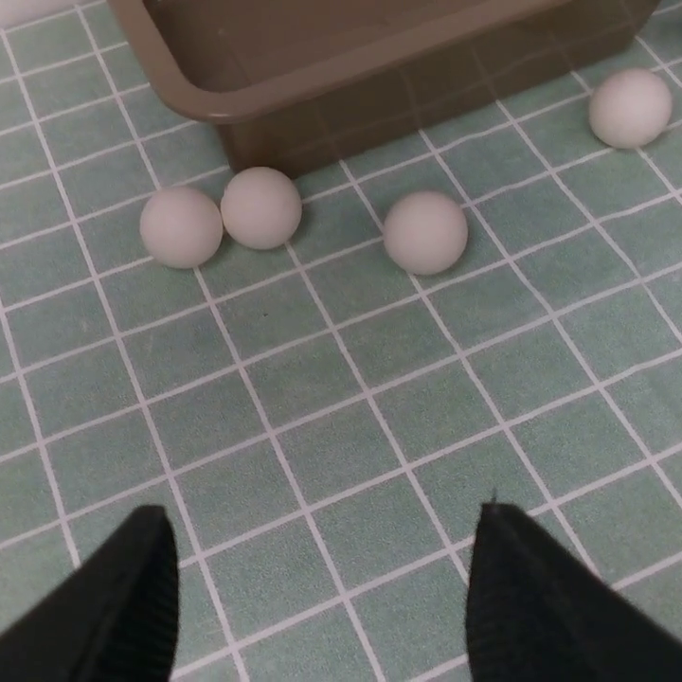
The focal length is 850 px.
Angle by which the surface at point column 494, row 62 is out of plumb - 15 deg
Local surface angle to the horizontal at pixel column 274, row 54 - 1 deg
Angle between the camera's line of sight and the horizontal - 59 deg
